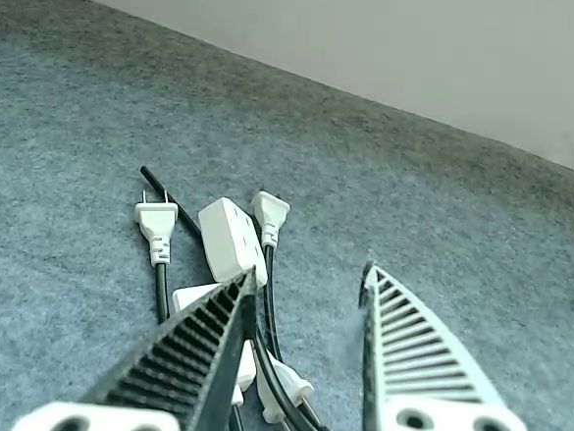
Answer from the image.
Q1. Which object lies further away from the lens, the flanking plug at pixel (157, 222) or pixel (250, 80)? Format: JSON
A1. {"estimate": "pixel (250, 80)"}

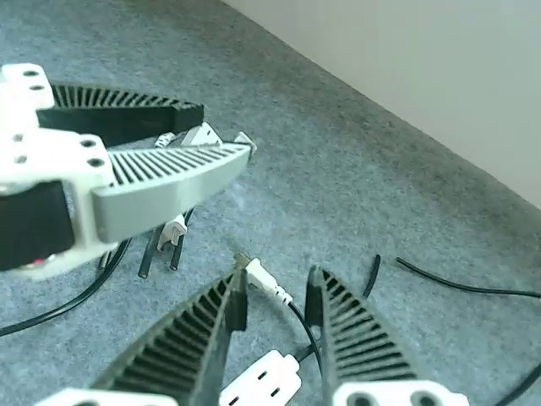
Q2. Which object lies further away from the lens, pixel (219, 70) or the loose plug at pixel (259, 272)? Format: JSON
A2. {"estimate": "pixel (219, 70)"}

